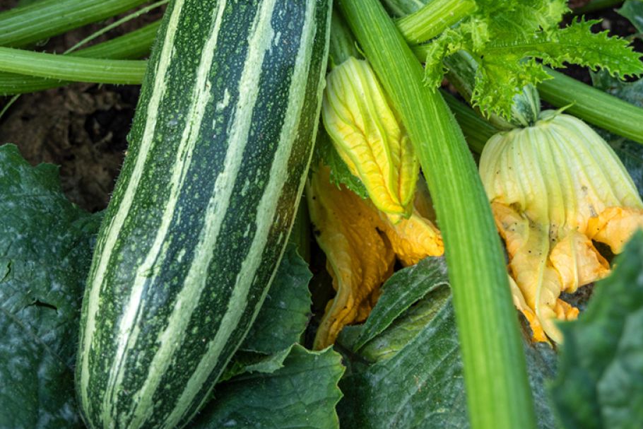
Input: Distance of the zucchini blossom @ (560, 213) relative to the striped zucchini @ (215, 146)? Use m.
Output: 0.165m.
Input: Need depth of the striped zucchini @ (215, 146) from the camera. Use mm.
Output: 563mm.
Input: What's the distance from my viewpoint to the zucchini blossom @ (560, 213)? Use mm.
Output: 605mm.
